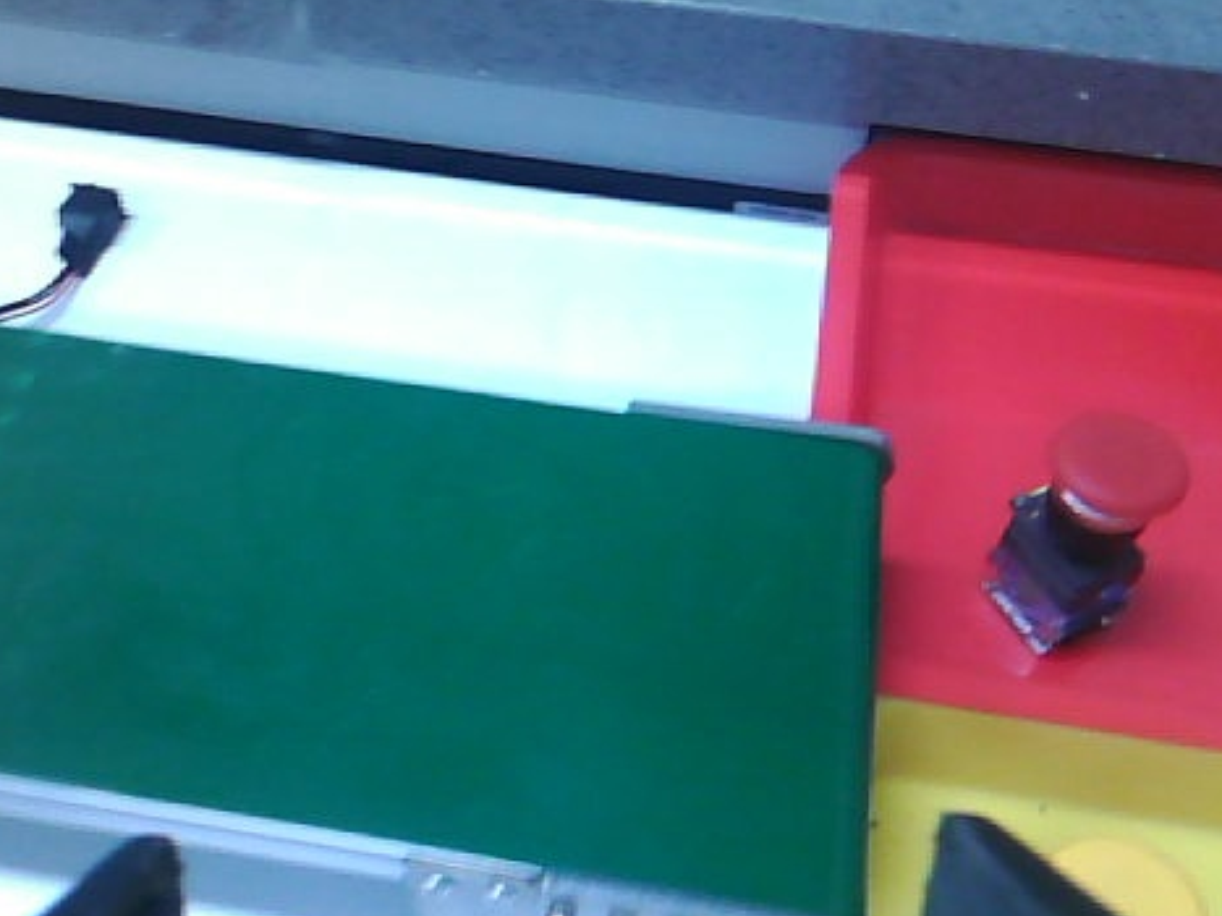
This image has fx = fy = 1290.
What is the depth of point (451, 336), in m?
0.497
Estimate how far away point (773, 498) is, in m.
0.368
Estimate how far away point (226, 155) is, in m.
0.554
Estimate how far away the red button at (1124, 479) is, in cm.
36.7
